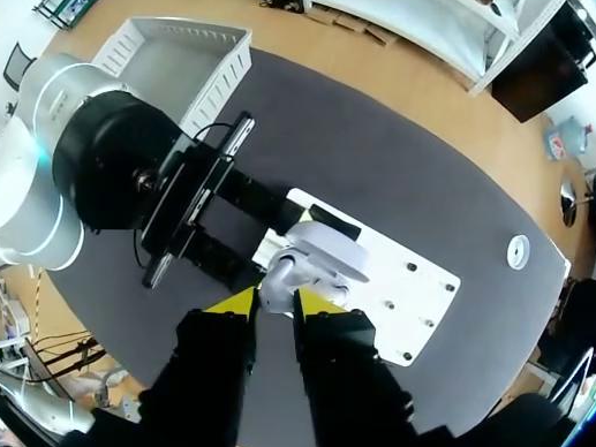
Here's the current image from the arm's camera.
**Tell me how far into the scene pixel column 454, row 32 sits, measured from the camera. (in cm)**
88.3 cm

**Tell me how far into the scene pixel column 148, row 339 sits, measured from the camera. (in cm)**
33.5 cm

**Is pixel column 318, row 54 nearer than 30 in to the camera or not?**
No

